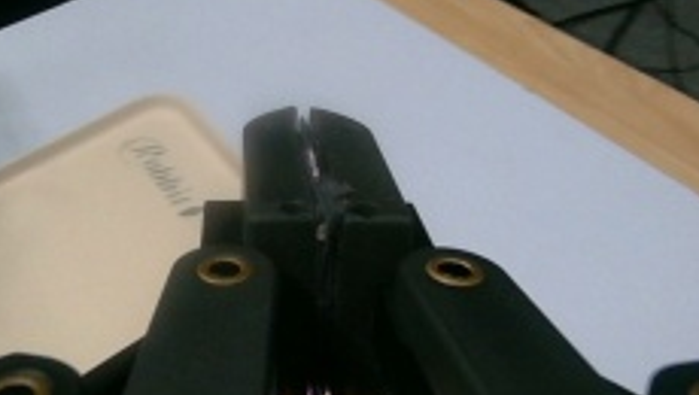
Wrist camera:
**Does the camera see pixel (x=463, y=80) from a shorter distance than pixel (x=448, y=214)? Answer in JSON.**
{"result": false}

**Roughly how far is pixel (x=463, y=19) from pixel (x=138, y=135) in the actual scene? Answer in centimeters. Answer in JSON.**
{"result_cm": 30.9}

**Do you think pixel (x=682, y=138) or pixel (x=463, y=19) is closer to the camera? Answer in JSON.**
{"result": "pixel (x=682, y=138)"}

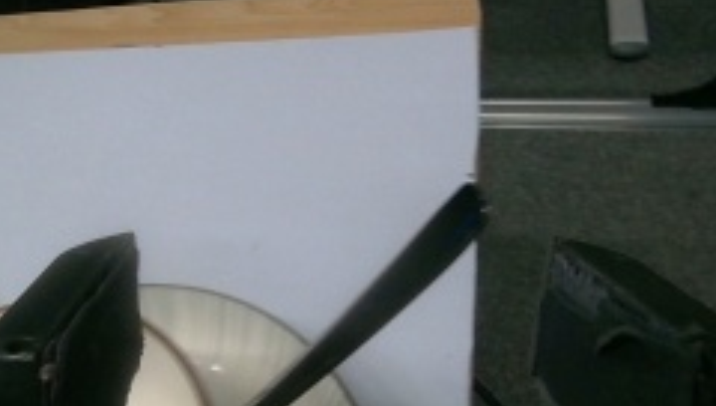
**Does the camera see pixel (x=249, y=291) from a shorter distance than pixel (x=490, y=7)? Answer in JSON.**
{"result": true}

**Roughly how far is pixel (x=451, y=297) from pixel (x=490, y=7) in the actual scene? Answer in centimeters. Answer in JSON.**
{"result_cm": 149.6}

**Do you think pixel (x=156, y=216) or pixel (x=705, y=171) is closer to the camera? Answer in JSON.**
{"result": "pixel (x=156, y=216)"}

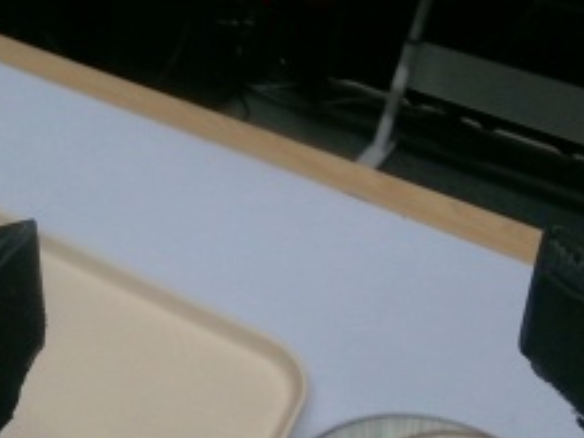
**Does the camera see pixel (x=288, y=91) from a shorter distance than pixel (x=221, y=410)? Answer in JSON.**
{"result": false}

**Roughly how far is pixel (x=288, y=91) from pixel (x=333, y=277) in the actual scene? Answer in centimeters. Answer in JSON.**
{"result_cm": 186.7}

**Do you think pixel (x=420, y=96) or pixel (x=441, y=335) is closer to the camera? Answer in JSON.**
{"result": "pixel (x=441, y=335)"}

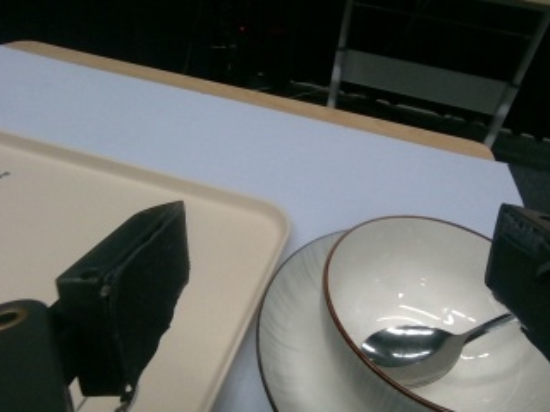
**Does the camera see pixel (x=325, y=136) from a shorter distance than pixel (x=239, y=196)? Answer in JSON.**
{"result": false}

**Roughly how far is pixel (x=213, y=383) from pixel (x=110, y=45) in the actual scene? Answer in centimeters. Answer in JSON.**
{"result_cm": 160.0}

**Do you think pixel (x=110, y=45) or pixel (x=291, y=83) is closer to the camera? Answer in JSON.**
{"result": "pixel (x=110, y=45)"}

